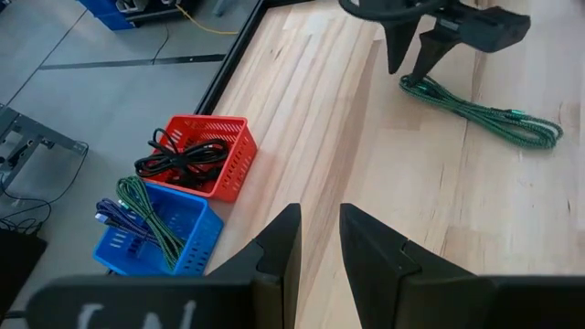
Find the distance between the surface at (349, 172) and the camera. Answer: 35.4 centimeters
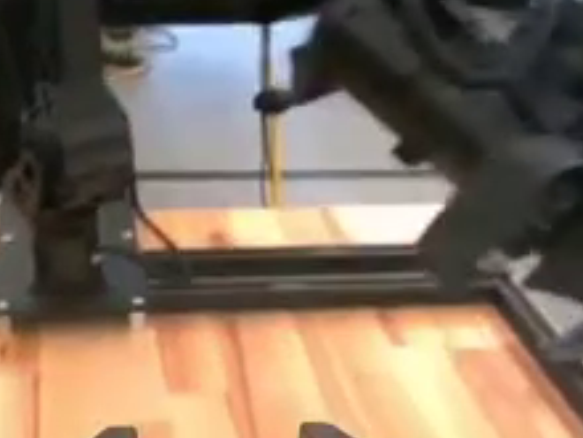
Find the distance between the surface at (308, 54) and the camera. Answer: 39.5 centimeters
